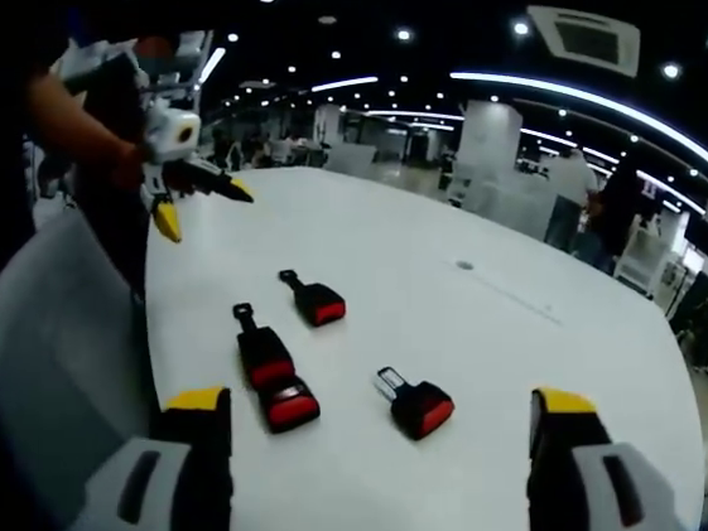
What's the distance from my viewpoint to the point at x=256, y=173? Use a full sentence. The camera is separated from the point at x=256, y=173 by 149.3 cm.
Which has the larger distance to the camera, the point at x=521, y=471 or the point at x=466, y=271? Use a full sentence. Between the point at x=521, y=471 and the point at x=466, y=271, the more distant from the lens is the point at x=466, y=271.
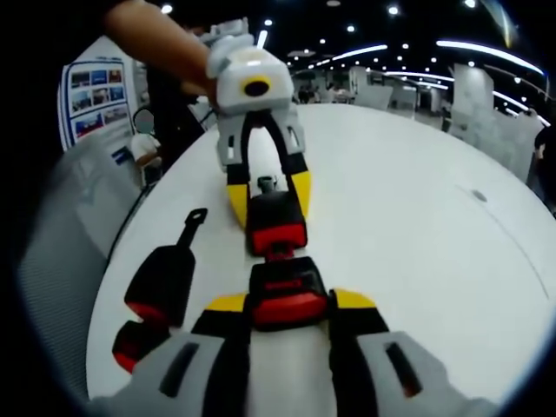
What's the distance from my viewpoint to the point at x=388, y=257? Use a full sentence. The camera is separated from the point at x=388, y=257 by 14.0 cm.
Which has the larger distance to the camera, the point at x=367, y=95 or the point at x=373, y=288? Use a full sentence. Between the point at x=367, y=95 and the point at x=373, y=288, the more distant from the lens is the point at x=367, y=95.
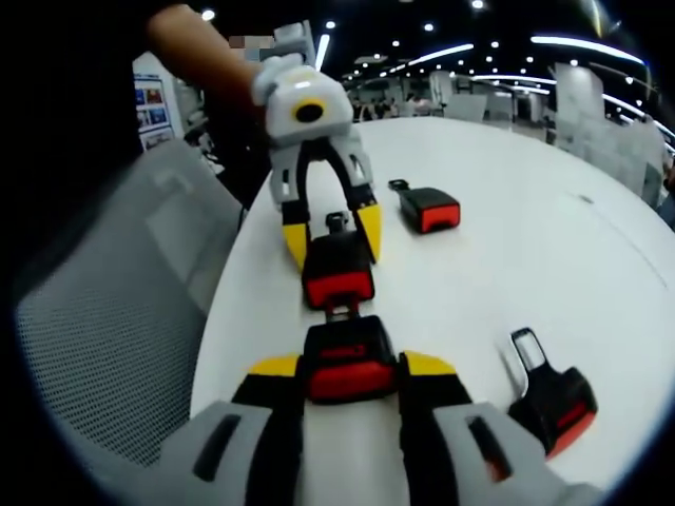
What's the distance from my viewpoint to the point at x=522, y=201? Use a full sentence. The camera is separated from the point at x=522, y=201 by 23.4 cm.
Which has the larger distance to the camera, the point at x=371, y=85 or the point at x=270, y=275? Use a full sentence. Between the point at x=371, y=85 and the point at x=270, y=275, the more distant from the lens is the point at x=371, y=85.
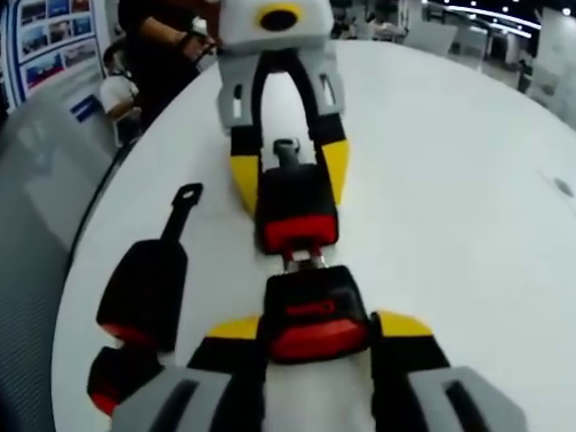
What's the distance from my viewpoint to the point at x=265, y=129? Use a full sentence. The camera is separated from the point at x=265, y=129 by 29.5 cm.
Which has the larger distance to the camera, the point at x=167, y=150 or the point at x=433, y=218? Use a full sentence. Between the point at x=167, y=150 and the point at x=433, y=218, the more distant from the lens is the point at x=167, y=150.
